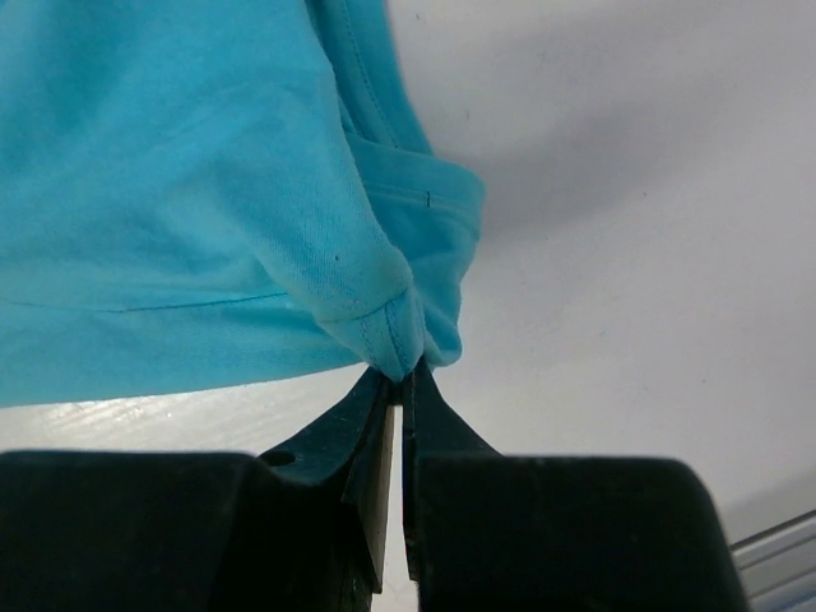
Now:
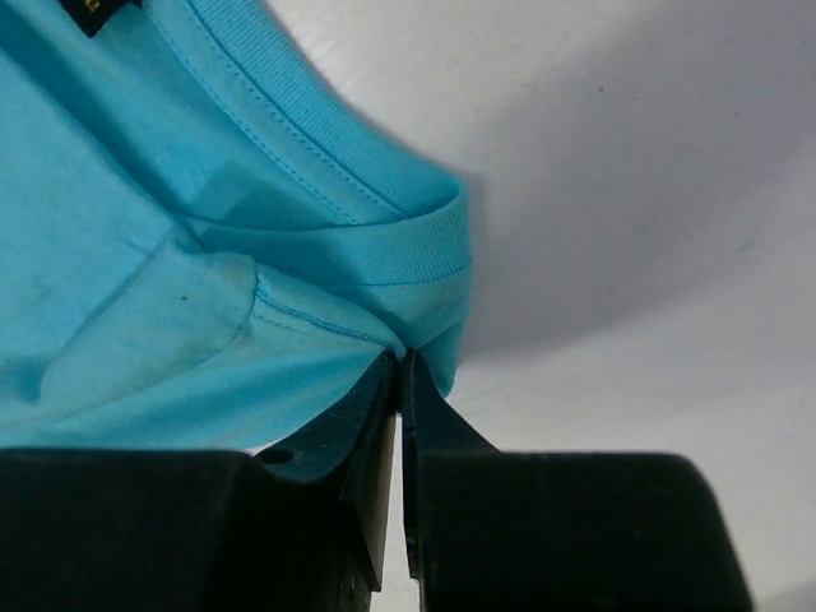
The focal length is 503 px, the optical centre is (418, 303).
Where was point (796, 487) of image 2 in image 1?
hidden
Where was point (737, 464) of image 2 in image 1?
hidden
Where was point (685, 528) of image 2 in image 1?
on the gripper
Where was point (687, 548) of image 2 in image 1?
on the gripper
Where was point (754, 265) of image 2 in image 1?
[607, 339]
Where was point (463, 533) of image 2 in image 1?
on the gripper
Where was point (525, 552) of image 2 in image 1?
on the gripper
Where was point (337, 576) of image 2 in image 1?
on the gripper
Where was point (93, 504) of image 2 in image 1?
on the gripper
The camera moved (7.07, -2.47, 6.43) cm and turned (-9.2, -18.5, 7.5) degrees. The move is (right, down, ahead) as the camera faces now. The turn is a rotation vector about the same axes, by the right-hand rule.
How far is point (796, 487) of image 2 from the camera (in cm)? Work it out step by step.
Match in image 1: hidden, so can't triangulate
Depth by eye ~ 16.7 cm
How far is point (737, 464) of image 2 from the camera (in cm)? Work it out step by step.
Match in image 1: hidden, so can't triangulate
Depth by eye ~ 16.4 cm
